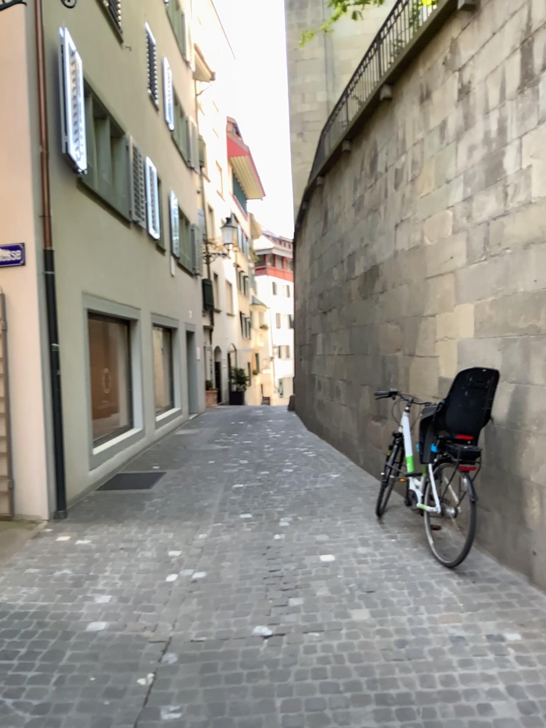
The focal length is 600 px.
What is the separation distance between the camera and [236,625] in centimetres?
333

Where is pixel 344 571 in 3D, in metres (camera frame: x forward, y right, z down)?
(3.95, 0.46, 1.39)

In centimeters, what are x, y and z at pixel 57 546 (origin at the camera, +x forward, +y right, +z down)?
(460, -168, 142)

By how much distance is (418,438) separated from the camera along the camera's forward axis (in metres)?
4.57

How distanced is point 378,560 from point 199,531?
1599mm

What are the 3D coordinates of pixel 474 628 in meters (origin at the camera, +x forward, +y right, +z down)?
(3.10, 1.04, 1.38)

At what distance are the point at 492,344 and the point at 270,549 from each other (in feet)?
7.18

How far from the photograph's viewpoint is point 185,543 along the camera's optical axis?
470 centimetres

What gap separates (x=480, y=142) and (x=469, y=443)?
212 cm

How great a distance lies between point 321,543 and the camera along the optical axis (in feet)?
14.8

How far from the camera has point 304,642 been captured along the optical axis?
10.1 ft

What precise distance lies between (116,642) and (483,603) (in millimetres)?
2035

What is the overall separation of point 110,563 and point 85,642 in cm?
111

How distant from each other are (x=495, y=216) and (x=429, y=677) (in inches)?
111

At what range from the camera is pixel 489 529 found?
410 cm

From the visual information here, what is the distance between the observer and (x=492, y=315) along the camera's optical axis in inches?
159

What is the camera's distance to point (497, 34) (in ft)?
13.2

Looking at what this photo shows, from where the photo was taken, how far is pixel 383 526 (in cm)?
480
